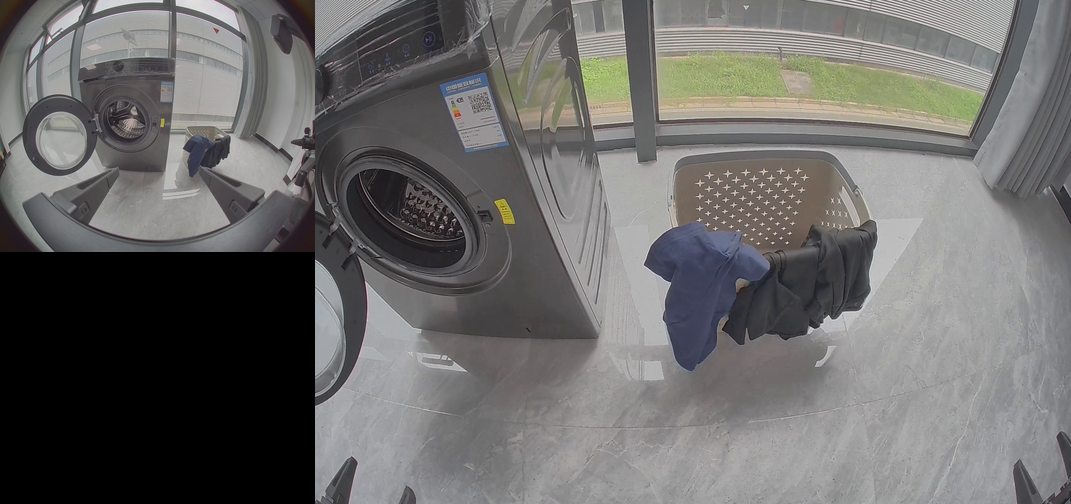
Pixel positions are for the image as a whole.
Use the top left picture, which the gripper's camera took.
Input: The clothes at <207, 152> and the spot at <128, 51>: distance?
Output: 149.1 cm
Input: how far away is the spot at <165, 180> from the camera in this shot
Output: 63.6 cm
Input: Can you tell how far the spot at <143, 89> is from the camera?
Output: 42.3 cm
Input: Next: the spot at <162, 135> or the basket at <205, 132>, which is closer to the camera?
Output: the spot at <162, 135>
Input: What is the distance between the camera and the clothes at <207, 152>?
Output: 60.6 cm
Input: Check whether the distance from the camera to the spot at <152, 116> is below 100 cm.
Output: yes
